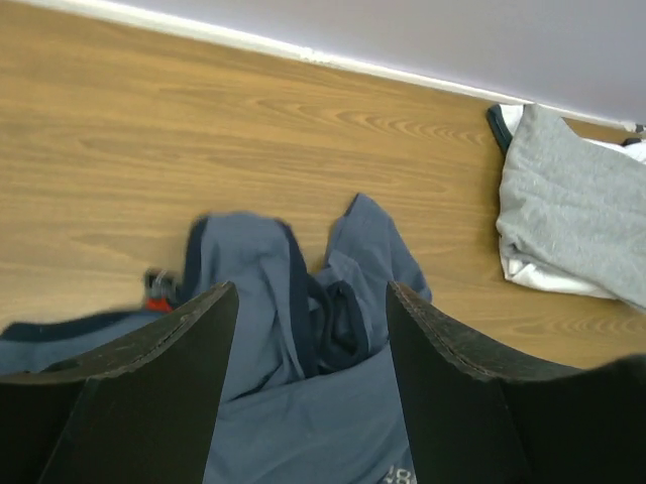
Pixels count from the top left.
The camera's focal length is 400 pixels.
(1) Say which is more distant from the camera: point [226, 408] or point [378, 156].
Solution: Point [378, 156].
(2) From where this photo was taken, how far away is point [513, 379]? A rough figure will do.
Solution: The depth is 5cm.
(3) How far is point [386, 269] from me, looking through this camera? A rough figure will do.
Solution: Somewhere near 40cm.
